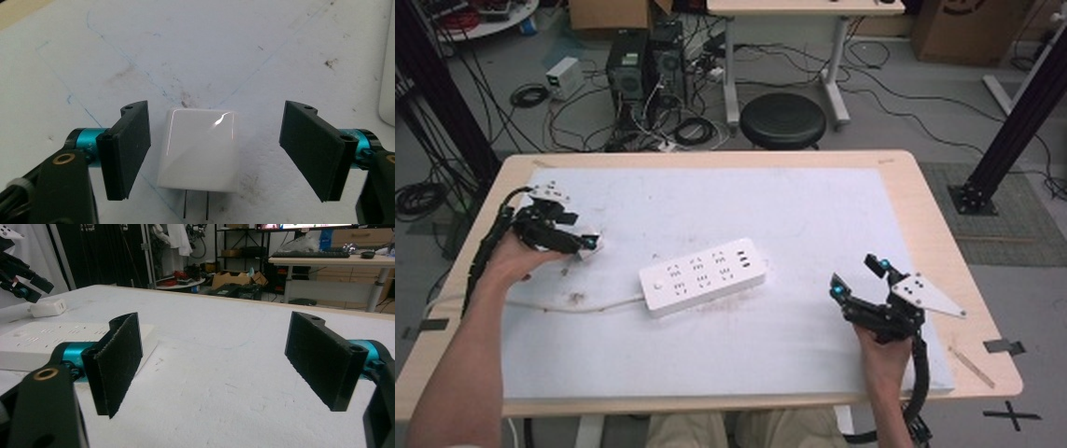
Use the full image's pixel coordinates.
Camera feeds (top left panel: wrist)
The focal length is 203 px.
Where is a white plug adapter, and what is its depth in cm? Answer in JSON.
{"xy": [199, 149], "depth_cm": 11.7}
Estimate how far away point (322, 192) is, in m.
0.076
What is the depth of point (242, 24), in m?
0.190
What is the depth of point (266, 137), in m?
0.146
